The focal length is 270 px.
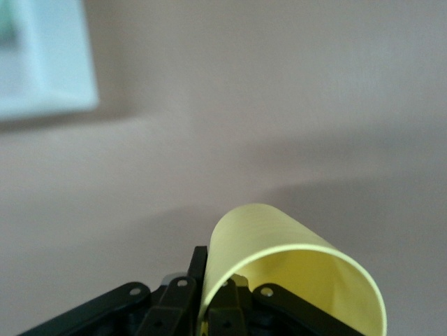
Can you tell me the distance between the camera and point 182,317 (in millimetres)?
91

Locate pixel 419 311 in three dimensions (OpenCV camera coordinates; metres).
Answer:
(0.215, 0.155, 0.299)

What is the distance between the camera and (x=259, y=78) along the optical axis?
262 millimetres

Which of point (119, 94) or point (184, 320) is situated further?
point (119, 94)

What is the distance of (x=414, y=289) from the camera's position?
0.295 m

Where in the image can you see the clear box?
(49, 69)

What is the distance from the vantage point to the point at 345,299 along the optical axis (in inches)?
5.69

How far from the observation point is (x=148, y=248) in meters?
0.285

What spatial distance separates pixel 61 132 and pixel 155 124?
3.75 inches

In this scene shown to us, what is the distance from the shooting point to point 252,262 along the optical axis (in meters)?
0.211

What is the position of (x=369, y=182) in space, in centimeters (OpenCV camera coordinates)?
(14.9, 1.2, 27.8)

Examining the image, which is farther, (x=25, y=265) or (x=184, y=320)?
(x=25, y=265)

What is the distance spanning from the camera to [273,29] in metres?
0.256

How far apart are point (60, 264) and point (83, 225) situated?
0.053 metres

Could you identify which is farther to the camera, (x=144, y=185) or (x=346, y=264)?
(x=144, y=185)

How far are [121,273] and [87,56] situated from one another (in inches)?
8.78

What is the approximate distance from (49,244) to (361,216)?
1.082 ft

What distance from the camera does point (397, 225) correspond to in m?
0.284
